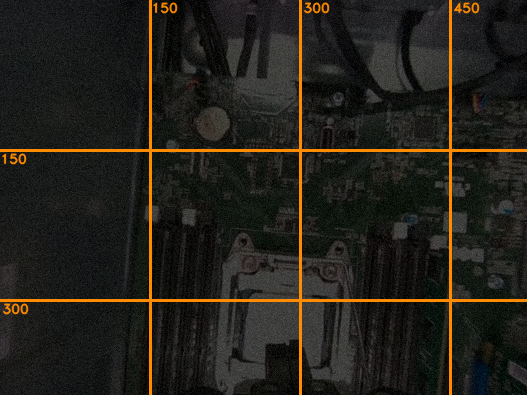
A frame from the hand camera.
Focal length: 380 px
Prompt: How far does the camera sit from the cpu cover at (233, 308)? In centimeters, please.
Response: It's about 21.2 centimetres away.

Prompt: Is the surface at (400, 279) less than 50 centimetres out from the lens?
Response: yes

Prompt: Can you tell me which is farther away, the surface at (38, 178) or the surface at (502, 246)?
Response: Looks like the surface at (502, 246).

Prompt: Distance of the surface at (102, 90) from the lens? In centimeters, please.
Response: It's roughly 17.2 centimetres from the lens.

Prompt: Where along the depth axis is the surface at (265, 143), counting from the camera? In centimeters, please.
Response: 22.3 centimetres.

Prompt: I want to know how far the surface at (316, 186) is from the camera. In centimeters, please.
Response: About 22.1 centimetres from the camera.

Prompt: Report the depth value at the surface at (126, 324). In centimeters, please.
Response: It's about 22.0 centimetres away.

